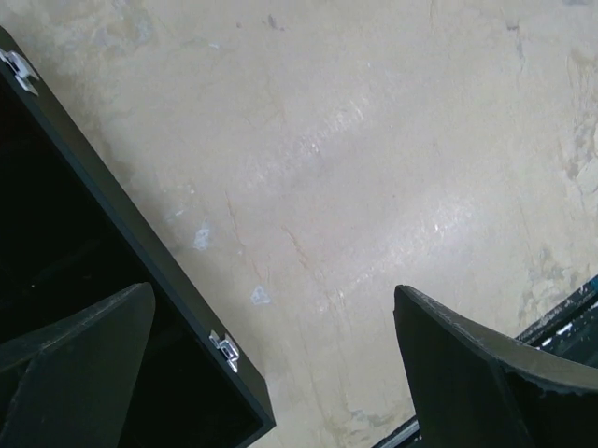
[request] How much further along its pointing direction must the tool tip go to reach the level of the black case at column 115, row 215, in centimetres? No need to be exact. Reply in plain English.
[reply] Only counting the approach direction, the black case at column 115, row 215 is forward of the fingertip plane by 9cm.
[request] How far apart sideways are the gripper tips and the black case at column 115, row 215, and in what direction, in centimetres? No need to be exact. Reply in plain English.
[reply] To line the gripper up with the black case at column 115, row 215, it needs to move 11cm to the left.
